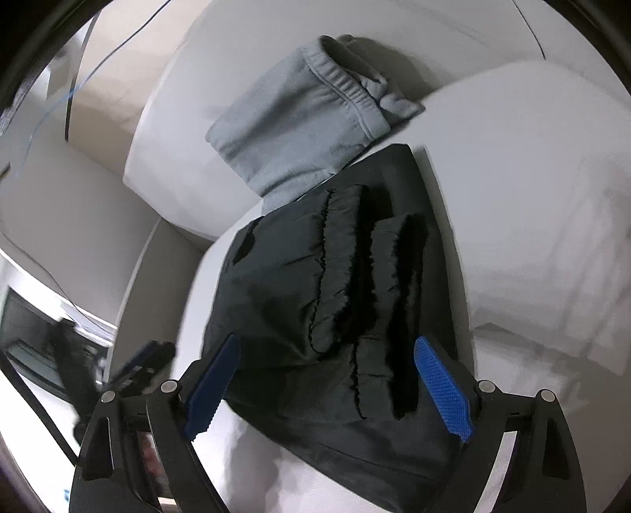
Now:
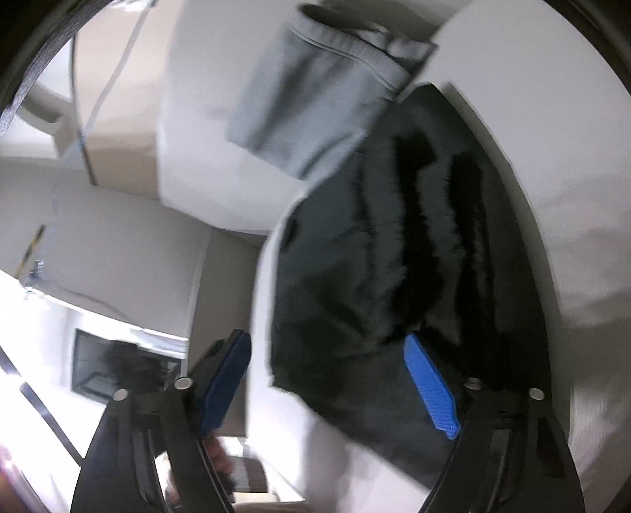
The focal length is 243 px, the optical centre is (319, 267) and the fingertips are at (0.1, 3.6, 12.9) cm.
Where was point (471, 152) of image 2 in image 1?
[423, 215]
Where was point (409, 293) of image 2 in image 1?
[351, 318]
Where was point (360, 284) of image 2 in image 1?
[305, 305]
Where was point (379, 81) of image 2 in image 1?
[362, 127]
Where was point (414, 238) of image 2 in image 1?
[360, 275]
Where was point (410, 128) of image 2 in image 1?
[377, 180]
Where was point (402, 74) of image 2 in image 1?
[384, 127]
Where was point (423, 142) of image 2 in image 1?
[385, 196]
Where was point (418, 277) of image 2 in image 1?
[359, 307]
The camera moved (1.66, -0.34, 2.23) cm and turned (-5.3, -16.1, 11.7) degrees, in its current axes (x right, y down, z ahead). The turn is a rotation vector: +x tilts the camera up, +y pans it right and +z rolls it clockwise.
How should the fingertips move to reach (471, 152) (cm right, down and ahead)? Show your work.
In image 1: (423, 215)
Lens distortion: too large to triangulate
Depth ≈ 11.0 cm
Right of the camera ≈ 8.9 cm
Down from the camera ≈ -6.8 cm
From the fingertips = (right, down, depth) - fingertips = (8.9, -6.8, 11.0) - (0.1, 3.6, 12.9) = (8.8, -10.4, -1.9) cm
Between the fingers? no
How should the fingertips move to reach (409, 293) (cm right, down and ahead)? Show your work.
In image 1: (351, 318)
Lens distortion: too large to triangulate
Depth ≈ 12.4 cm
Right of the camera ≈ 4.9 cm
Down from the camera ≈ 1.4 cm
From the fingertips = (right, down, depth) - fingertips = (4.9, 1.4, 12.4) - (0.1, 3.6, 12.9) = (4.8, -2.2, -0.5) cm
Between the fingers? no
